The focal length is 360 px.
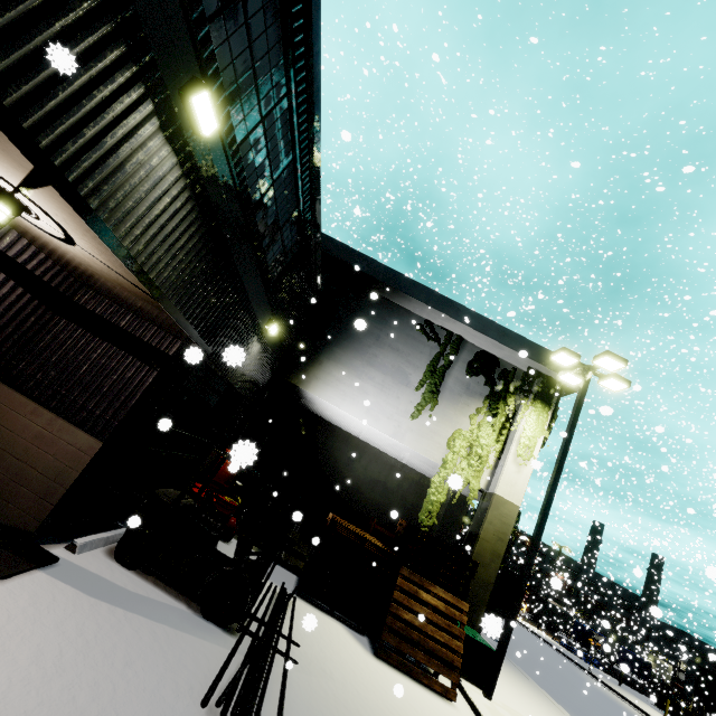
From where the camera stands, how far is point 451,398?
13695 mm

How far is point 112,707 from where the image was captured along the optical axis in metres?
3.30

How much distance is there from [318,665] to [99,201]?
297 inches

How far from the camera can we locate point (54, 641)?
3.66 m

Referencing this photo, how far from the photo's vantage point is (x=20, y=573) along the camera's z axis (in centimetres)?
431

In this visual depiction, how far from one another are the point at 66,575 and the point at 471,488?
37.0ft

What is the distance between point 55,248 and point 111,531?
4.85 metres

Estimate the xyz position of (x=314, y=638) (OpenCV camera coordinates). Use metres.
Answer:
(-0.86, 5.59, 7.14)

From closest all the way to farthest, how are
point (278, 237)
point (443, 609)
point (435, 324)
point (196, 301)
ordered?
point (196, 301)
point (278, 237)
point (443, 609)
point (435, 324)

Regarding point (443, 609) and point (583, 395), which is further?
point (583, 395)

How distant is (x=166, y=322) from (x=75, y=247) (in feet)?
4.91

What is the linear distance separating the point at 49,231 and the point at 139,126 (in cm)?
147

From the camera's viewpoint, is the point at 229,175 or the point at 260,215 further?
the point at 260,215

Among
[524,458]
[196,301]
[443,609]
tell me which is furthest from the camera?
[524,458]

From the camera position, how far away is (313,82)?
5516 millimetres

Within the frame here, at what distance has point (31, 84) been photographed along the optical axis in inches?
99.9

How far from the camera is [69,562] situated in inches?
200

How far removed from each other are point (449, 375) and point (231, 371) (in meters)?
8.53

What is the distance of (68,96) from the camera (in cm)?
278

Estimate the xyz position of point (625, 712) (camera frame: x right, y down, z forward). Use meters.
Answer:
(15.67, 20.71, 20.94)

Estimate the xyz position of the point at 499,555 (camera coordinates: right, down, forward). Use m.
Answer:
(4.60, 6.42, 11.64)

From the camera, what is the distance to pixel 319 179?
7414 millimetres

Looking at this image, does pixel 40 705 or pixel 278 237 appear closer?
pixel 40 705
